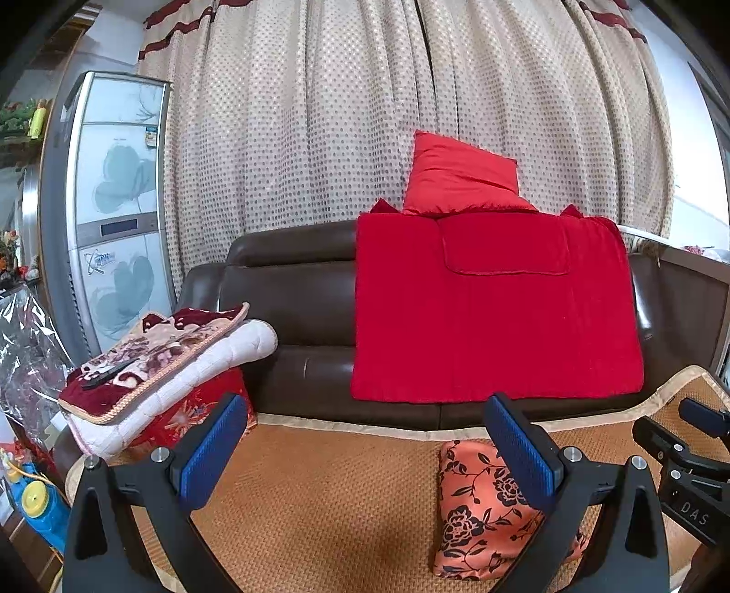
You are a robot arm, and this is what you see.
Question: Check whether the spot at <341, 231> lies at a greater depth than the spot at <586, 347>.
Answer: yes

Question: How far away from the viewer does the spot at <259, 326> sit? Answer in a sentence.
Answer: Relative to the camera, the spot at <259, 326> sits at a depth of 663 mm.

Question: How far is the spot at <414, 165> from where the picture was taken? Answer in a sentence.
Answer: From where the picture was taken, the spot at <414, 165> is about 877 mm away.

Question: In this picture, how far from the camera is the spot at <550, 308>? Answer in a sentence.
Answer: By my estimate, the spot at <550, 308> is 625 mm from the camera.

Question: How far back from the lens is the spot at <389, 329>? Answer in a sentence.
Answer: The distance between the lens and the spot at <389, 329> is 713 mm.

